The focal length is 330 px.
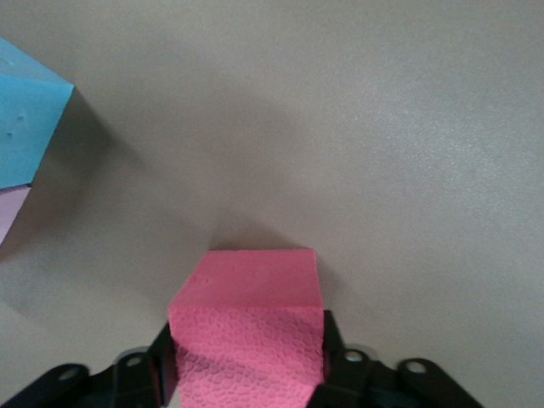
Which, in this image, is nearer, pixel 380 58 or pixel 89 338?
pixel 380 58

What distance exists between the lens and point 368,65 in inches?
5.89

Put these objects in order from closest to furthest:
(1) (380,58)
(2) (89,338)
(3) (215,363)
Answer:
(3) (215,363) < (1) (380,58) < (2) (89,338)

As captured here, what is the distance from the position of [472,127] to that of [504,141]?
0.056ft

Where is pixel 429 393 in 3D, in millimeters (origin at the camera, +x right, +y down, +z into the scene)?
(44, 53, 92)

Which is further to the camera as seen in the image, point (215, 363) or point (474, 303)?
point (474, 303)

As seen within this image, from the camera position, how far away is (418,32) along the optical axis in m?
0.145

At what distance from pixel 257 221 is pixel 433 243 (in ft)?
0.301

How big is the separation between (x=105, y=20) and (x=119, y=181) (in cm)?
7.5

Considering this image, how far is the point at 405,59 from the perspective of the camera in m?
0.148

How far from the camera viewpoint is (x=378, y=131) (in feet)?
0.515

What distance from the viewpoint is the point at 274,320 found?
0.394 ft

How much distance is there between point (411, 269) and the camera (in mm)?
173

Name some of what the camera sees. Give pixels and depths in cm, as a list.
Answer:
- red block (247,327): 12.1 cm

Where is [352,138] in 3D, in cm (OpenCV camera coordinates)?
(3.8, -3.2, 15.8)

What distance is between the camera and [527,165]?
0.158m

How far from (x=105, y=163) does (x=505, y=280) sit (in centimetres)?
21.8

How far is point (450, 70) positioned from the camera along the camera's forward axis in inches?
5.85
